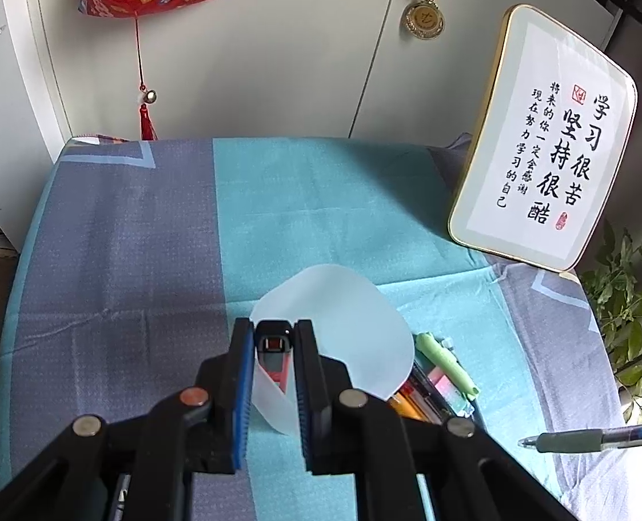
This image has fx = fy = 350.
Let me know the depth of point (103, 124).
49.3 centimeters.
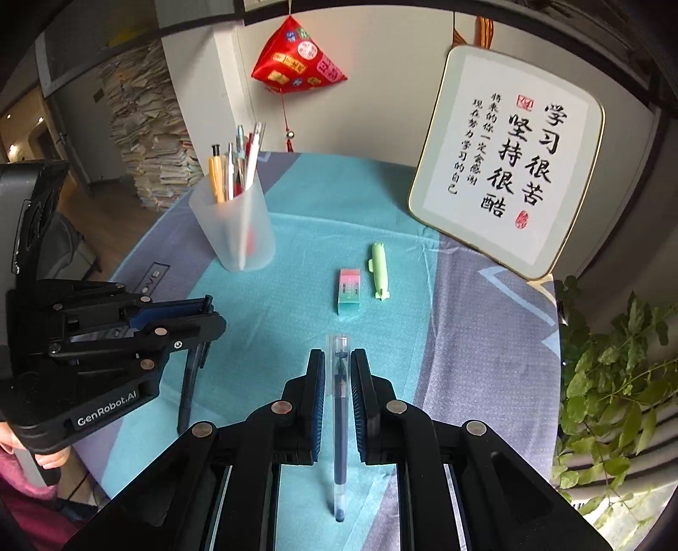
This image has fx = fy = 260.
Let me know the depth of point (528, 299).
23.1 centimeters.
